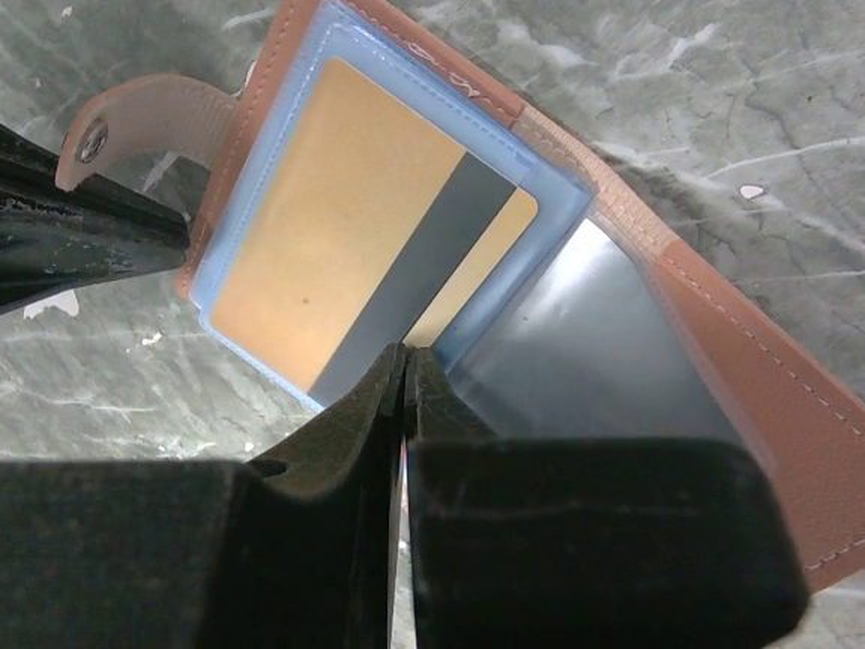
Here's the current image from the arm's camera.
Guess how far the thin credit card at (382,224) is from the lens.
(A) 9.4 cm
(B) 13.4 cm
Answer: (B)
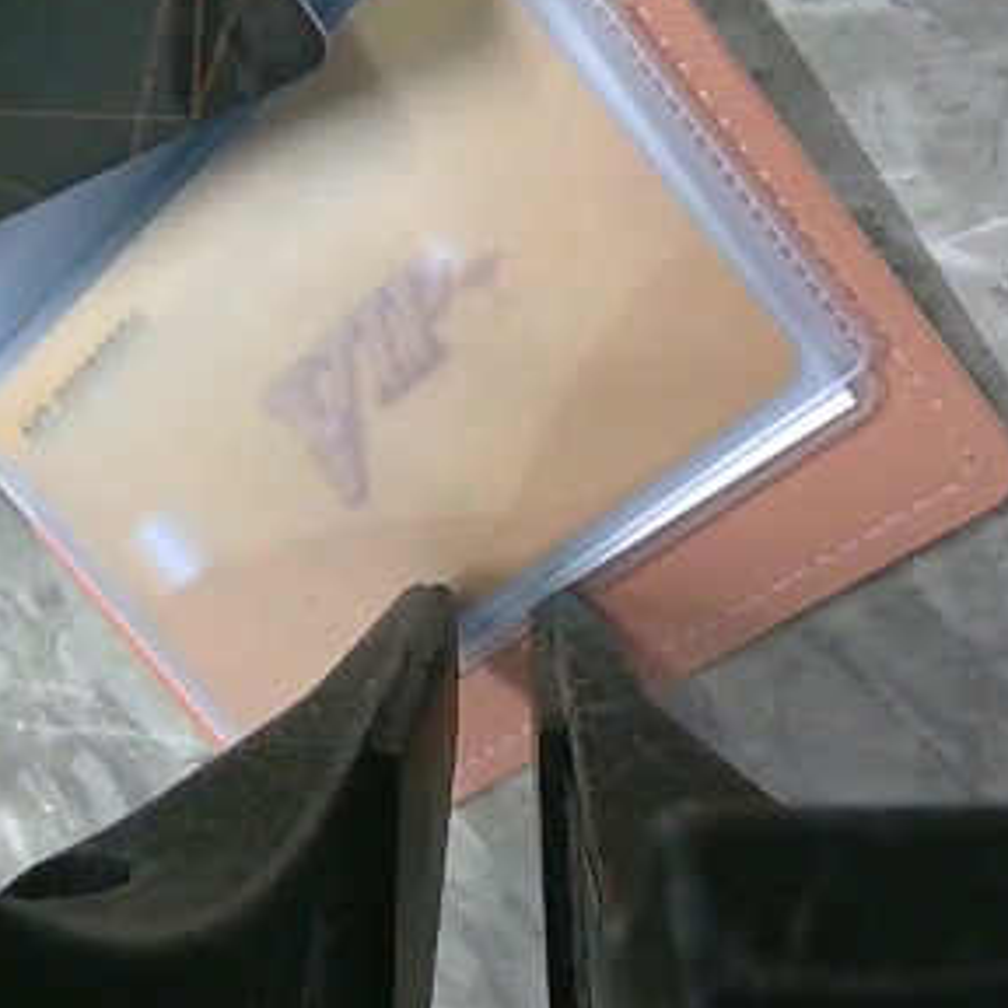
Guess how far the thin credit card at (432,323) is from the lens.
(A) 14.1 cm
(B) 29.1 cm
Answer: (A)
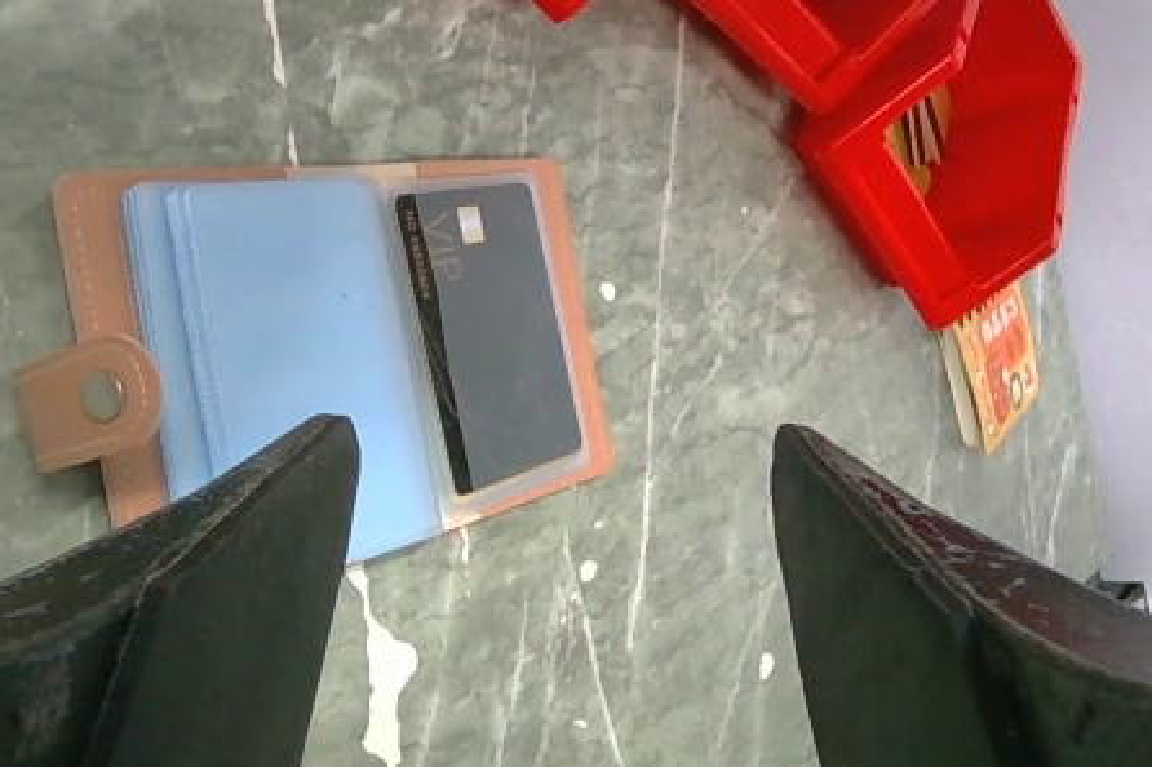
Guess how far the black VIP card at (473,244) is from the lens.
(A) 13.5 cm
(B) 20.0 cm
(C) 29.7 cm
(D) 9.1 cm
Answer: (C)
